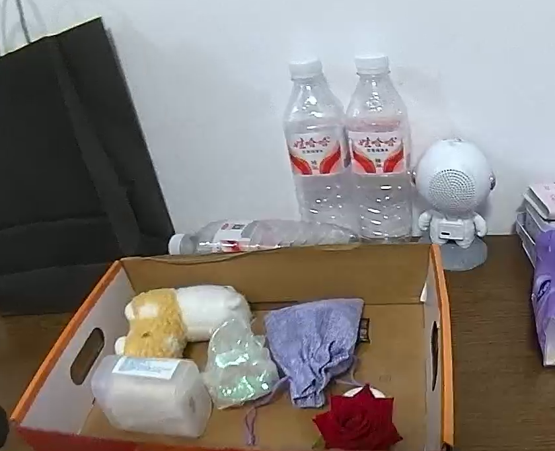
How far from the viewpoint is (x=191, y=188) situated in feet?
2.017

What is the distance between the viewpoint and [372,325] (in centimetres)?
45.0

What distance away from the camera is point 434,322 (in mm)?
375

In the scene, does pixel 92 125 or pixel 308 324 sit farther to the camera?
pixel 92 125

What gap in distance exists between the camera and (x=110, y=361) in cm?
37.4

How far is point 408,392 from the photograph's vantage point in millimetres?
369

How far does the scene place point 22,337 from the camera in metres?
0.559

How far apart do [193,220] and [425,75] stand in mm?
336

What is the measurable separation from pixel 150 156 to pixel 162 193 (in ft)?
0.174

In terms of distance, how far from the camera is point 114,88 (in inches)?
20.83

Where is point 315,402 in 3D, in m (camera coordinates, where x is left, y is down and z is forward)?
(-0.028, 0.133, 0.354)

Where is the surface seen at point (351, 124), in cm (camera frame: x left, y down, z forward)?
(-7.2, -10.4, 49.0)

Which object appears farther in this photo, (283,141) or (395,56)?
(283,141)

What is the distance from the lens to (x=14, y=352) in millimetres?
532

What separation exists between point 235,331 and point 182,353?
9.0 centimetres

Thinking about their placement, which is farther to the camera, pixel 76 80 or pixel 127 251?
pixel 127 251

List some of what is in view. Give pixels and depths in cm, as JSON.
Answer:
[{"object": "fuzzy plush", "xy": [174, 317], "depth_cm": 44.3}]

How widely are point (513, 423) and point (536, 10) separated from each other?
40.6 centimetres
